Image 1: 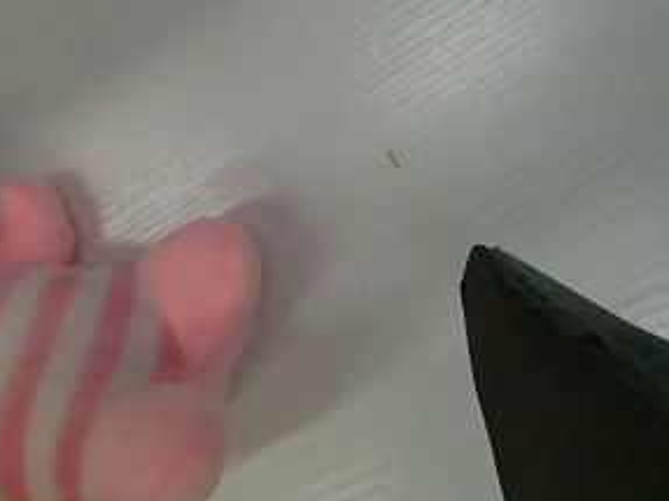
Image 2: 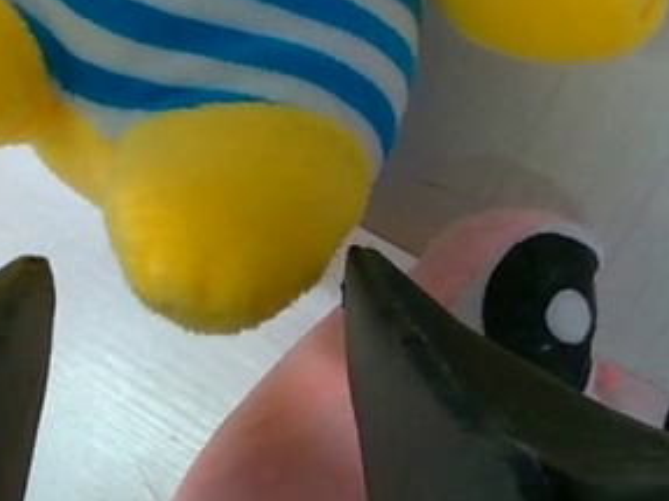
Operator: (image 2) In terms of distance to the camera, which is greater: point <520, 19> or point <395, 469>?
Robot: Point <520, 19>.
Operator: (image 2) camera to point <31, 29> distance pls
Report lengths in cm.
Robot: 13.2 centimetres.
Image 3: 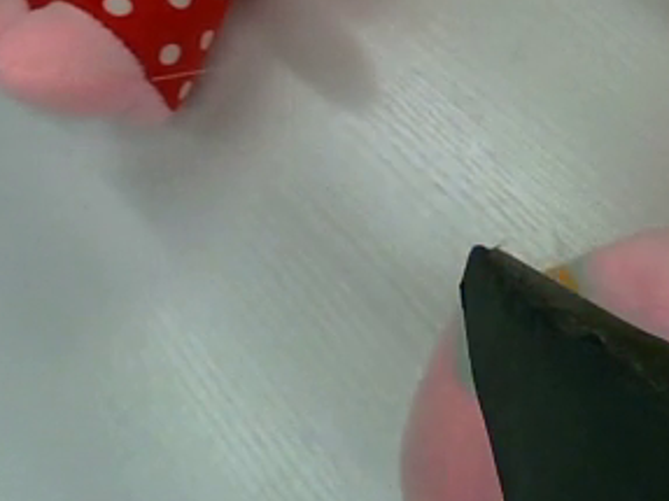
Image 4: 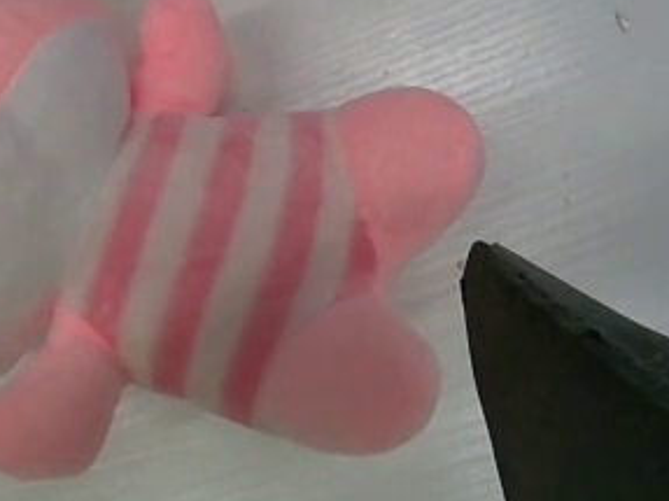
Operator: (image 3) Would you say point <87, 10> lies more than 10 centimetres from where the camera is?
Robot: Yes.
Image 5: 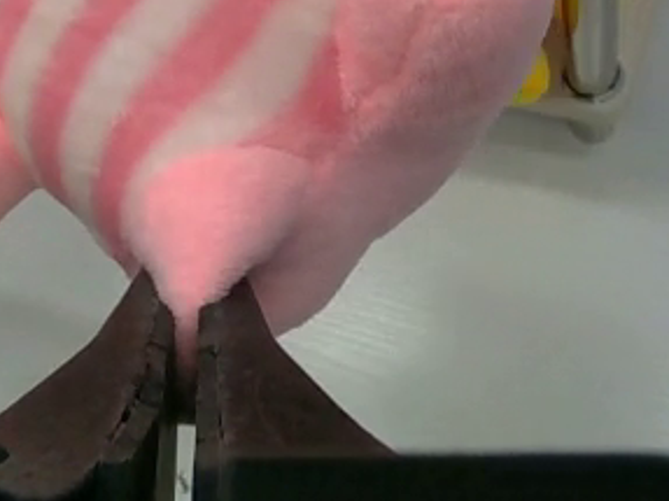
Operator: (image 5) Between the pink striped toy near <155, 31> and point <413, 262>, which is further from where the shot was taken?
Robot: Point <413, 262>.
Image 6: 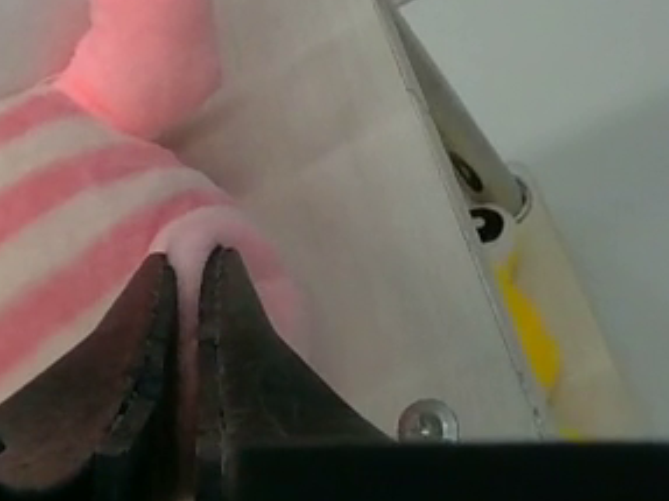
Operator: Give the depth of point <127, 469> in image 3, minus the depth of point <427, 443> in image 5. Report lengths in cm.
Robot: -19.5 centimetres.
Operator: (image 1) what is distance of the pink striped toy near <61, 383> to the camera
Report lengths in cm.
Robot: 25.6 centimetres.
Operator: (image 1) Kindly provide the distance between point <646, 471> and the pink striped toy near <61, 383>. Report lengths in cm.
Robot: 19.7 centimetres.
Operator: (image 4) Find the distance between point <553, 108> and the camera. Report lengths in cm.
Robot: 28.5 centimetres.
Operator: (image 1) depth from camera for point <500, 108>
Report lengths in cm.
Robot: 30.6 centimetres.
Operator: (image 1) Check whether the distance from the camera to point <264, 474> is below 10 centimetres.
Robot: No.
